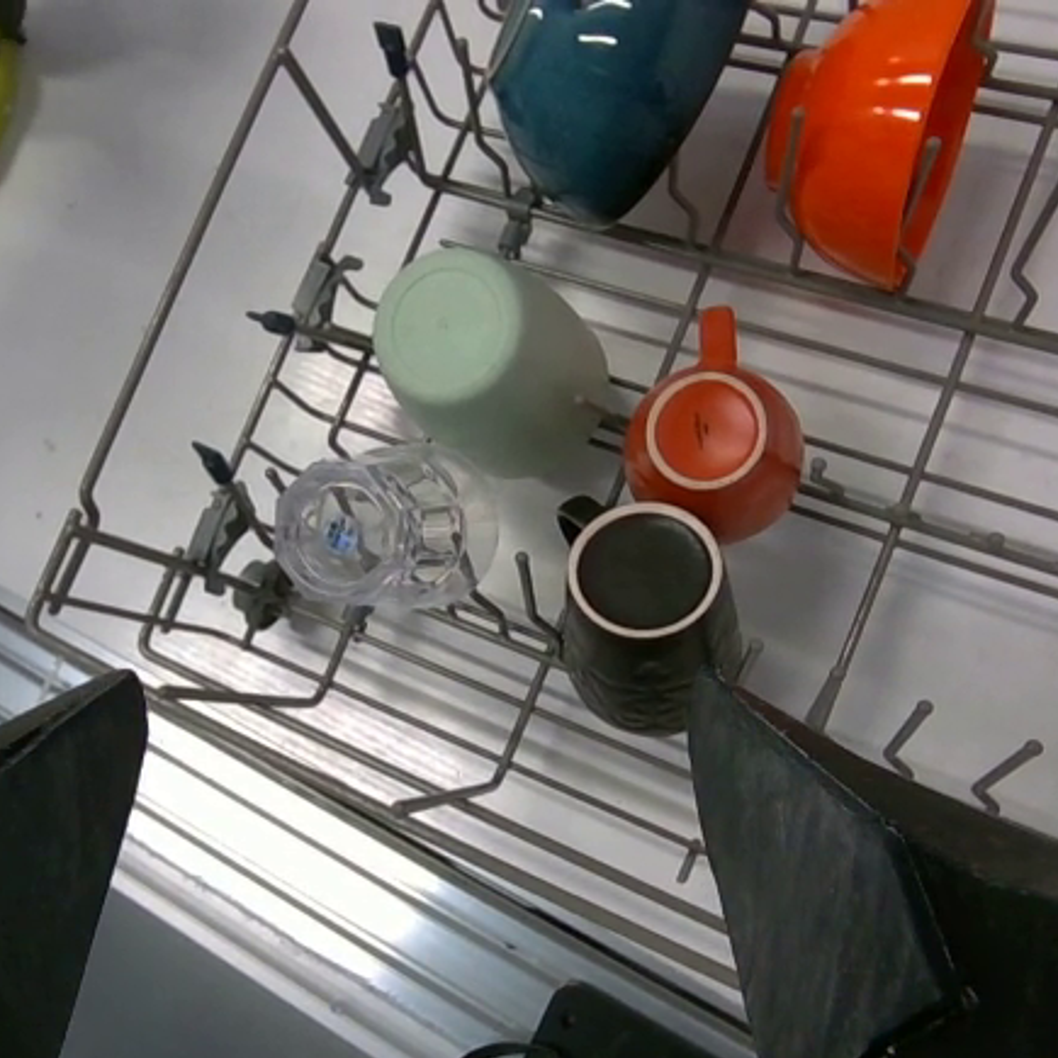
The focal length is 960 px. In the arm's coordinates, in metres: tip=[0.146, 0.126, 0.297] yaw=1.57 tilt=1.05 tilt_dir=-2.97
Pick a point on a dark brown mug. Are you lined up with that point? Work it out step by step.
Dark brown mug: at (650, 601)
Spot straight below the gripper: (600, 711)
Offset right in the picture ≈ 0.023 m
Offset up in the picture ≈ 0.034 m
Picture right, in the arm's axes = (cos(yaw), sin(yaw)) = (cos(1.57), sin(1.57)) = (0.001, 1.000)
Picture up, in the arm's axes = (-sin(yaw), cos(yaw)) = (-1.000, 0.001)
Move = offset right × picture right + offset up × picture up = 0.023 × (0.001, 1.000) + 0.034 × (-1.000, 0.001) = (-0.034, 0.023) m
New position = tip + move = (0.146, 0.126) + (-0.034, 0.023) = (0.112, 0.149) m
Distance to move = √((-0.034)² + 0.023²) = 0.041 m
Lined up (within 0.02 m)? 0.041 ≥ 0.02, so no
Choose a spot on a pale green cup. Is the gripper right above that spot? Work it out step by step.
Pale green cup: at (492, 366)
Spot straight below the gripper: (600, 711)
Offset right in the picture ≈ -0.023 m
Offset up in the picture ≈ 0.109 m
Picture right, in the arm's axes = (cos(yaw), sin(yaw)) = (cos(1.57), sin(1.57)) = (0.001, 1.000)
Picture up, in the arm's axes = (-sin(yaw), cos(yaw)) = (-1.000, 0.001)
Move = offset right × picture right + offset up × picture up = -0.023 × (0.001, 1.000) + 0.109 × (-1.000, 0.001) = (-0.109, -0.023) m
New position = tip + move = (0.146, 0.126) + (-0.109, -0.023) = (0.037, 0.103) m
Distance to move = √((-0.109)² + (-0.023)²) = 0.111 m
Lined up (within 0.02 m)? 0.111 ≥ 0.02, so no
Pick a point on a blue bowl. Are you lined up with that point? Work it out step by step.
Blue bowl: at (601, 83)
Spot straight below the gripper: (600, 711)
Offset right in the picture ≈ 0.011 m
Offset up in the picture ≈ 0.219 m
Picture right, in the arm's axes = (cos(yaw), sin(yaw)) = (cos(1.57), sin(1.57)) = (0.001, 1.000)
Picture up, in the arm's axes = (-sin(yaw), cos(yaw)) = (-1.000, 0.001)
Move = offset right × picture right + offset up × picture up = 0.011 × (0.001, 1.000) + 0.219 × (-1.000, 0.001) = (-0.219, 0.011) m
New position = tip + move = (0.146, 0.126) + (-0.219, 0.011) = (-0.073, 0.137) m
Distance to move = √((-0.219)² + 0.011²) = 0.219 m
Lined up (within 0.02 m)? 0.219 ≥ 0.02, so no
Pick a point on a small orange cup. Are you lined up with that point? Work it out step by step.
Small orange cup: at (713, 439)
Spot straight below the gripper: (600, 711)
Offset right in the picture ≈ 0.044 m
Offset up in the picture ≈ 0.085 m
Picture right, in the arm's axes = (cos(yaw), sin(yaw)) = (cos(1.57), sin(1.57)) = (0.001, 1.000)
Picture up, in the arm's axes = (-sin(yaw), cos(yaw)) = (-1.000, 0.001)
Move = offset right × picture right + offset up × picture up = 0.044 × (0.001, 1.000) + 0.085 × (-1.000, 0.001) = (-0.085, 0.044) m
New position = tip + move = (0.146, 0.126) + (-0.085, 0.044) = (0.061, 0.170) m
Distance to move = √((-0.085)² + 0.044²) = 0.096 m
Lined up (within 0.02 m)? 0.096 ≥ 0.02, so no
